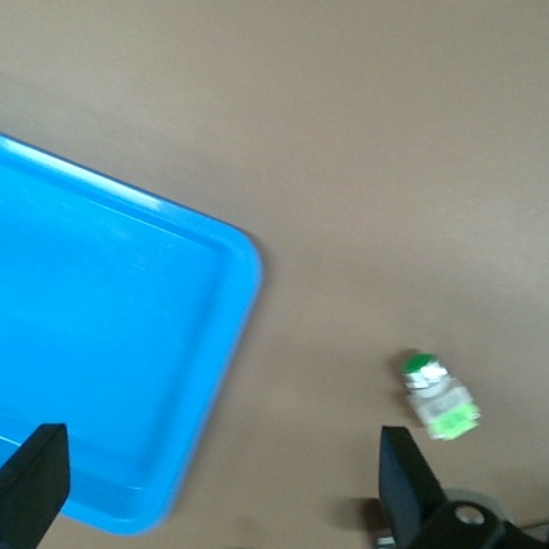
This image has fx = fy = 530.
the blue tray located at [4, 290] in-plane end effector correction:
left 194 mm and up 11 mm
TCP to the blue tray along tool axis:
264 mm
